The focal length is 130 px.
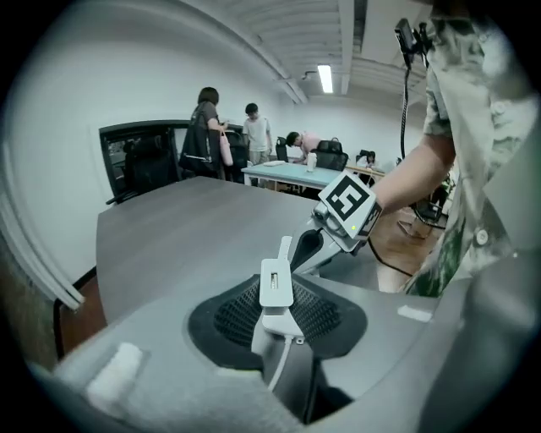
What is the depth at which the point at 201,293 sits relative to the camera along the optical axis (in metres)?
0.203

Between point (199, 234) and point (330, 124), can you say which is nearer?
point (199, 234)

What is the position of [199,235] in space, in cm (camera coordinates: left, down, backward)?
(21.1, 6.2, -34.3)

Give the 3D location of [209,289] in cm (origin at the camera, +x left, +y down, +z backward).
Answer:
(12.0, 14.7, -21.4)

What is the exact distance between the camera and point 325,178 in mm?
994

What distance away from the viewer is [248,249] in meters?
0.314

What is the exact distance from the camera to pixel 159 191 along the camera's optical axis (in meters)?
0.633

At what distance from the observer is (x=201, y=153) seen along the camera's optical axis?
0.907m

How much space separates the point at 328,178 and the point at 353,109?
336.1cm

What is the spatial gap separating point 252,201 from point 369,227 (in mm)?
465

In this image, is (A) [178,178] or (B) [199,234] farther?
(A) [178,178]

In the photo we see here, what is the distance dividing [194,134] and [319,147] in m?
1.353

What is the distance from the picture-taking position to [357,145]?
9.369 feet

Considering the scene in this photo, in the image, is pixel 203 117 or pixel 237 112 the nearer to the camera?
pixel 203 117

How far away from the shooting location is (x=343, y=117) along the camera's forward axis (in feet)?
8.823

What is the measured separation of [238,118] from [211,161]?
5.523ft

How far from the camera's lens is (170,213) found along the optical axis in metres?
0.432
